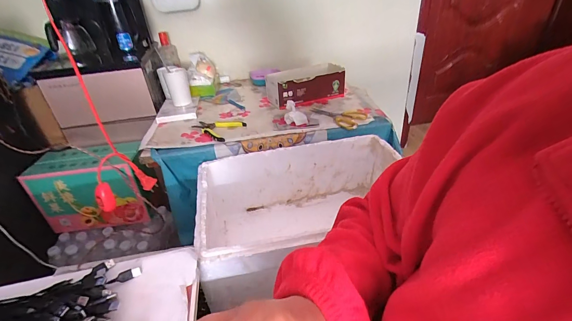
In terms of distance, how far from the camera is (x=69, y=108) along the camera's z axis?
3.088ft

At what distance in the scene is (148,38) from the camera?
40.82 inches

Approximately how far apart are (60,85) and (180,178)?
1.537 ft

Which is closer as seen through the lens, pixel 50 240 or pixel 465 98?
pixel 465 98

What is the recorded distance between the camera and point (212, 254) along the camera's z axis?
52.9 centimetres

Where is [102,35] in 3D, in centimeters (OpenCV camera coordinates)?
(-62.1, -42.2, 99.2)

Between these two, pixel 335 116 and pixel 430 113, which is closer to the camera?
pixel 335 116

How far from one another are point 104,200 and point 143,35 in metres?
0.713

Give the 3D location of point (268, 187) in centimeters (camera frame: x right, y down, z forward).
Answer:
(-5.3, 7.9, 86.9)

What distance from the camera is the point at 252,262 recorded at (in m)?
0.542

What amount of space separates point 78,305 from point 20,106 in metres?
0.782

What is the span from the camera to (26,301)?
0.435 meters

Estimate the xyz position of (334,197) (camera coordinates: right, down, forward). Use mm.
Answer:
(154, 118, 932)

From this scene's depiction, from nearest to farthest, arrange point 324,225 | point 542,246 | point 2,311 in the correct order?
1. point 542,246
2. point 2,311
3. point 324,225

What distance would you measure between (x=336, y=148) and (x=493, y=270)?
2.198ft

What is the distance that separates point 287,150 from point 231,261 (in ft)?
1.213

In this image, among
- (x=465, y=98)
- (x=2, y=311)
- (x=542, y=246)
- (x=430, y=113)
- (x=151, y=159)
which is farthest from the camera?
(x=430, y=113)

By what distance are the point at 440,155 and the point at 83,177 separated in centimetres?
97.7

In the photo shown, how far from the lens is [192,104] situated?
1.022 metres

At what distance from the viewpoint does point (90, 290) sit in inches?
17.22

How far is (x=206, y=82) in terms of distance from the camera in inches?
43.04

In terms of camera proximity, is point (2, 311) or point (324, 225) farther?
point (324, 225)

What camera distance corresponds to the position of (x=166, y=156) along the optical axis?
786 mm
